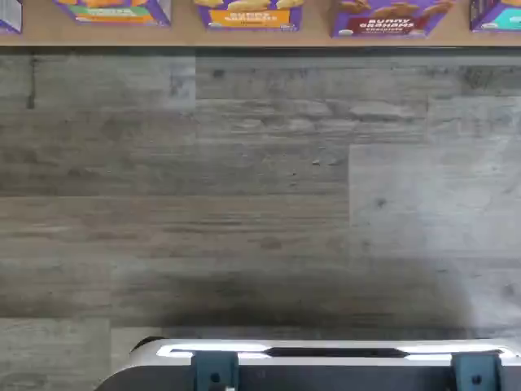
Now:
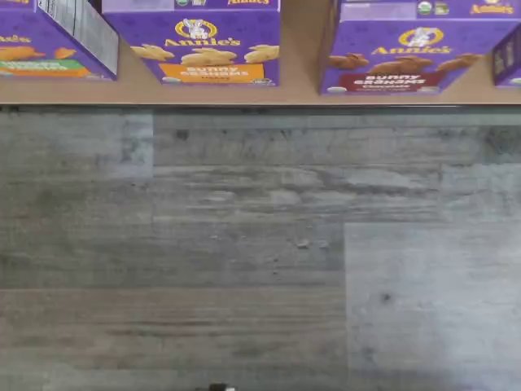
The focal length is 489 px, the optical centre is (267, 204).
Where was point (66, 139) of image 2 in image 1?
[125, 76]
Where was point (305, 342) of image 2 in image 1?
[317, 238]
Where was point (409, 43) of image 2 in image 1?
out of view
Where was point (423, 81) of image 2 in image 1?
[413, 24]
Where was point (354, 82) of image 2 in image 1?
[359, 25]
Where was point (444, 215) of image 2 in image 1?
[428, 138]
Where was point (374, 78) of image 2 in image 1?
[375, 22]
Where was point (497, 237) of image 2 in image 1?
[470, 155]
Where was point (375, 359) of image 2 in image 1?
[371, 250]
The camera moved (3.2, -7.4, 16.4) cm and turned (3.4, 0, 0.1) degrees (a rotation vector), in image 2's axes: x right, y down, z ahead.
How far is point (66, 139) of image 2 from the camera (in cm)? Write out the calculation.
Same point in image 1: (125, 76)
Lens distortion: small
Without the rotation = (125, 76) rotated by (-3.4, 0, -0.1) degrees = (127, 107)
Disparity in x = 127 - 66 = 61 px
Pixels from centre = 127 - 267 = -140 px
Depth = (focal length * move right - pixels from centre * move ahead) / disparity = (489 * 3.2 - (-140) * 16.4) / 61 = (1564.8 - (-2296)) / 61 = 3860.8 / 61 = 63.3 cm
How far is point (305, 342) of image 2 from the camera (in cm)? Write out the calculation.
Same point in image 1: (317, 238)
Lens distortion: small
Without the rotation = (317, 238) rotated by (-3.4, 0, -0.1) degrees = (317, 267)
Disparity in y = 267 - 342 = -75 px
Pixels from centre = 267 - 204 = 63 px
Depth = (focal length * move down - pixels from centre * move ahead) / disparity = (489 * (-7.4) - 63 * 16.4) / (-75) = (-3618.6 - 1033.2) / (-75) = -4651.8 / (-75) = 62.0 cm
